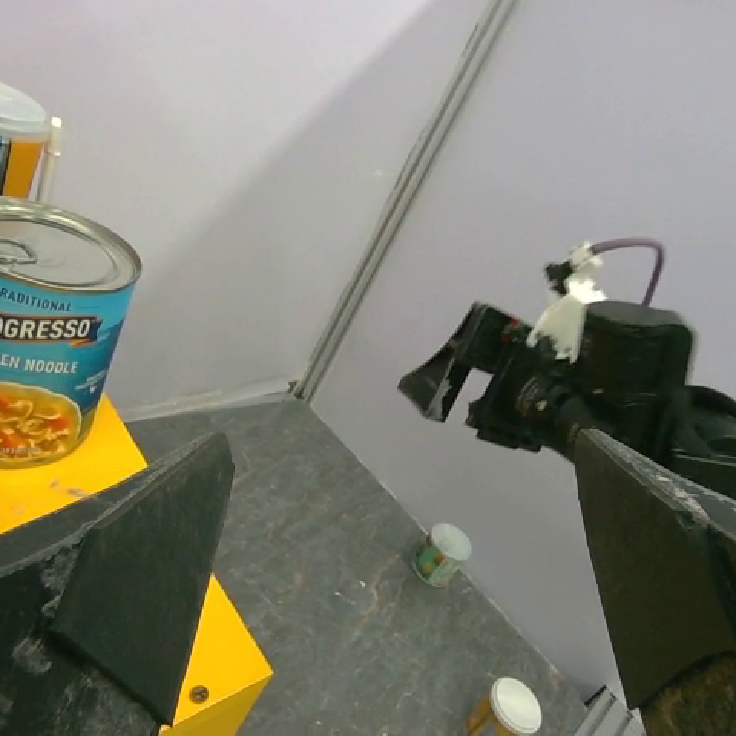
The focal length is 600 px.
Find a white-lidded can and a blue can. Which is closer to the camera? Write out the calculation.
White-lidded can: at (508, 712), depth ≈ 67.6 cm
Blue can: at (34, 282), depth ≈ 25.5 cm
Depths: 25.5 < 67.6
Closer: blue can
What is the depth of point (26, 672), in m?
0.071
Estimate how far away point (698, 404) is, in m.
0.408
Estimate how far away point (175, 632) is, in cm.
11.4
